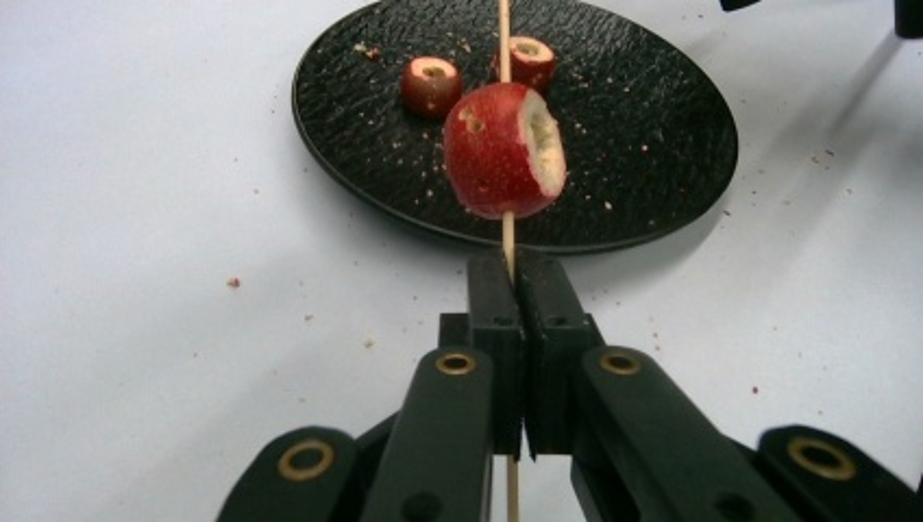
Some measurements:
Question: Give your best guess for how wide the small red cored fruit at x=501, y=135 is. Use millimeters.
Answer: around 21 millimeters

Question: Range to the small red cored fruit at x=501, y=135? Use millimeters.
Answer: around 84 millimeters

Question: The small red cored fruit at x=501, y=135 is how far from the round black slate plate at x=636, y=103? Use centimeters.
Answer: around 19 centimeters

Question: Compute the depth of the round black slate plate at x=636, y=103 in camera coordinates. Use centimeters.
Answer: around 25 centimeters

